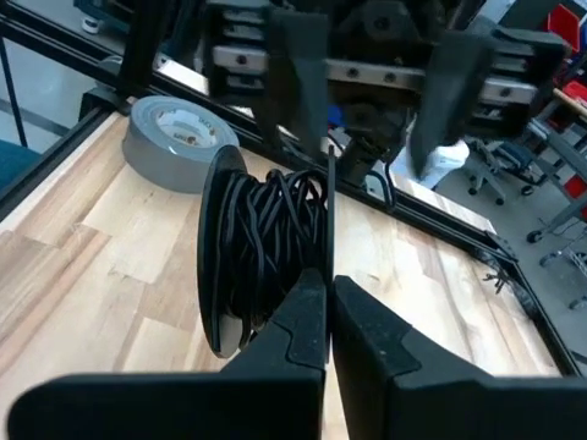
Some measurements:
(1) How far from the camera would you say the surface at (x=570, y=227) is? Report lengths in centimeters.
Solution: Roughly 332.7 centimetres
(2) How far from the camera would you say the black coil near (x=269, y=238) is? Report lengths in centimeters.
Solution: Roughly 12.4 centimetres
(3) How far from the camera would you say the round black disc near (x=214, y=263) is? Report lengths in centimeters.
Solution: Roughly 12.5 centimetres
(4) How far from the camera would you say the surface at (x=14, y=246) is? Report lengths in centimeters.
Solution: Roughly 32.1 centimetres
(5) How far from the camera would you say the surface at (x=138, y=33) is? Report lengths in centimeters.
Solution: Roughly 51.4 centimetres
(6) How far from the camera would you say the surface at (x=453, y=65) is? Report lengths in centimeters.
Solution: Roughly 17.7 centimetres
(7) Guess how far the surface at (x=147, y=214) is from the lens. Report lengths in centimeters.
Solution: Roughly 41.7 centimetres
